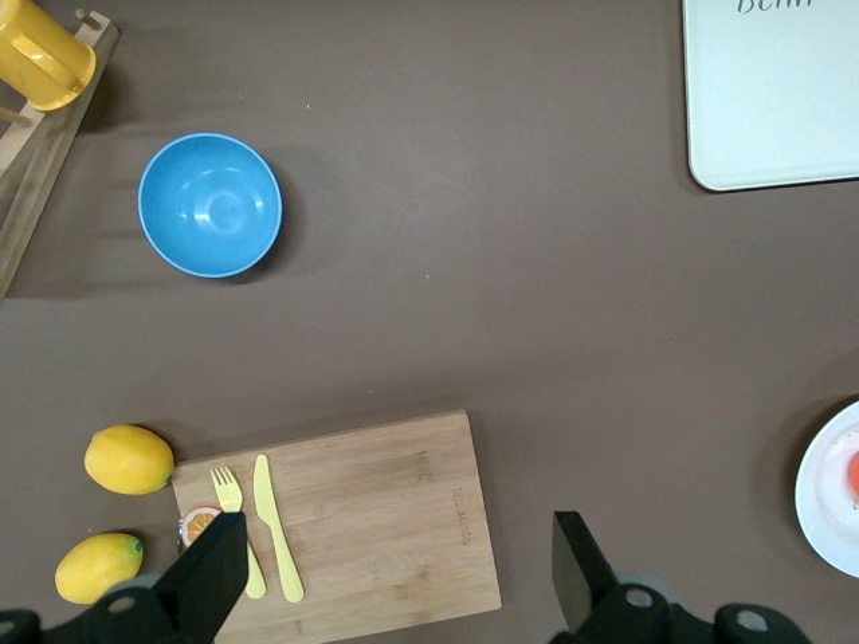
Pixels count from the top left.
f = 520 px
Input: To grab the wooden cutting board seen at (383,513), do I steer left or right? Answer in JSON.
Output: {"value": "left"}
